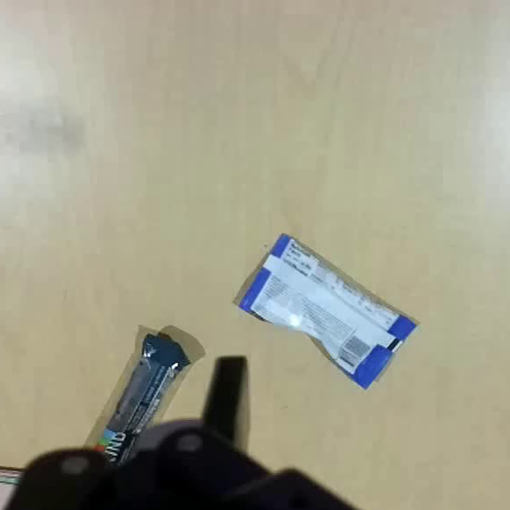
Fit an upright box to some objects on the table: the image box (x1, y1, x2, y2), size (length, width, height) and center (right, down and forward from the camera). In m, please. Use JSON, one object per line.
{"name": "blue white snack packet", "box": [239, 234, 416, 388], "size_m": [0.136, 0.069, 0.024], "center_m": [0.061, 0.049, 0.539]}

